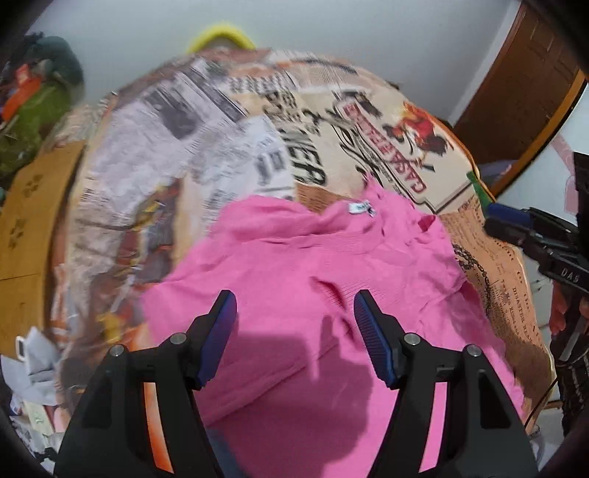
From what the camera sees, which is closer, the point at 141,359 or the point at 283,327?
the point at 141,359

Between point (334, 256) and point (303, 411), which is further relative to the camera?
point (334, 256)

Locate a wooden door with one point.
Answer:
(523, 74)

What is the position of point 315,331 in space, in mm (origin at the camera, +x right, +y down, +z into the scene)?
(16, 73, 165)

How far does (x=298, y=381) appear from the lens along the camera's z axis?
0.139m

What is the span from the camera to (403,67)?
1184 millimetres

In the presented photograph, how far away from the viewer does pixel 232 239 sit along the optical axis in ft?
0.592

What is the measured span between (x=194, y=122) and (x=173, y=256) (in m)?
0.288

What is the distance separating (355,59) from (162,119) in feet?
4.521

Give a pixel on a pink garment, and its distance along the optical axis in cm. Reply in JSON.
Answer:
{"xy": [302, 265], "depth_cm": 19.7}

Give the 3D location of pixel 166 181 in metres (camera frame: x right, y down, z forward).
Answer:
(-0.212, -0.094, 0.323)

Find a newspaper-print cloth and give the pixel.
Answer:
(331, 121)

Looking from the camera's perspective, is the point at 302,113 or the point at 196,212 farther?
the point at 302,113

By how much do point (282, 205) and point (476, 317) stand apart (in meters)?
0.285

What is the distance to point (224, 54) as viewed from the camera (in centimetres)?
41.0

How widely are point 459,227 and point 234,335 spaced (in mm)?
394

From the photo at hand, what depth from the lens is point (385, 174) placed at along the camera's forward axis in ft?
1.236

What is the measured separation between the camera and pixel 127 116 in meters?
0.320

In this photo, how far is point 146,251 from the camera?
0.269 metres

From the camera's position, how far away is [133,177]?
0.296 meters
